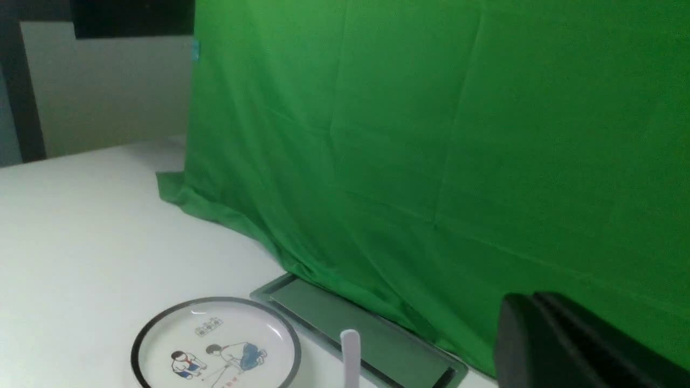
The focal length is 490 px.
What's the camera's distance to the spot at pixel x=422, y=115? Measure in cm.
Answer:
Roughly 61.6 centimetres.
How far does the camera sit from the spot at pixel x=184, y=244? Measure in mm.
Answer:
It's about 776 millimetres away.
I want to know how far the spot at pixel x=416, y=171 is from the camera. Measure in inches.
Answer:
Approximately 25.2 inches.
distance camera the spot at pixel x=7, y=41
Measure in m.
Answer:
Approximately 1.361 metres.
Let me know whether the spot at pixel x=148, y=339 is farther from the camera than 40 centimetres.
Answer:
yep
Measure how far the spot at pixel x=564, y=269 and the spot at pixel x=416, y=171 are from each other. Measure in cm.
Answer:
It's about 21.2 centimetres.
